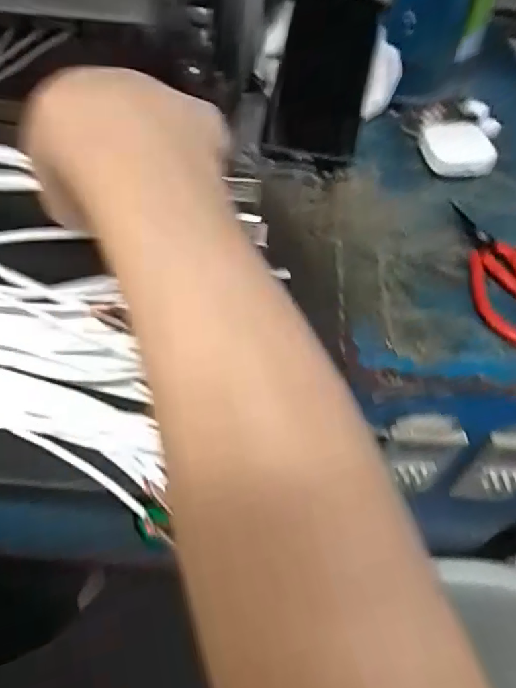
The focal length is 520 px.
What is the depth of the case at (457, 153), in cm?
39.7
